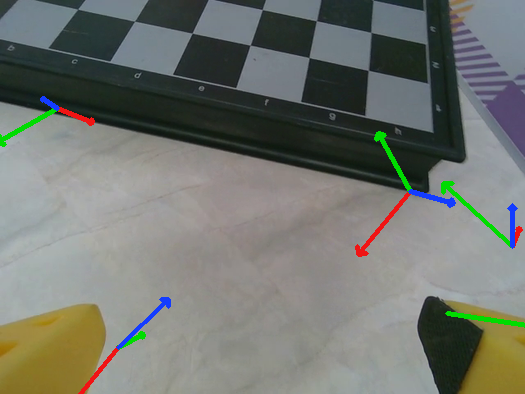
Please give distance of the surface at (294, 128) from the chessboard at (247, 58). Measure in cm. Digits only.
5.8

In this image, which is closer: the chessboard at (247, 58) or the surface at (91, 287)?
surface at (91, 287)

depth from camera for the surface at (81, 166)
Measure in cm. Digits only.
20.7

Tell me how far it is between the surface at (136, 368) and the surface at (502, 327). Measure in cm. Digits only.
15.5

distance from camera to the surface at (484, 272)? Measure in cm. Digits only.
19.6

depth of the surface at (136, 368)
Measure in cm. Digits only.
15.8

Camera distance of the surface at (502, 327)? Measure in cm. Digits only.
7.2

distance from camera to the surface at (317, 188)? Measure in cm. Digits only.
21.4

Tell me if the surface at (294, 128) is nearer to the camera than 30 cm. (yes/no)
yes

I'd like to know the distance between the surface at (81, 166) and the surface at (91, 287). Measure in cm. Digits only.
8.1

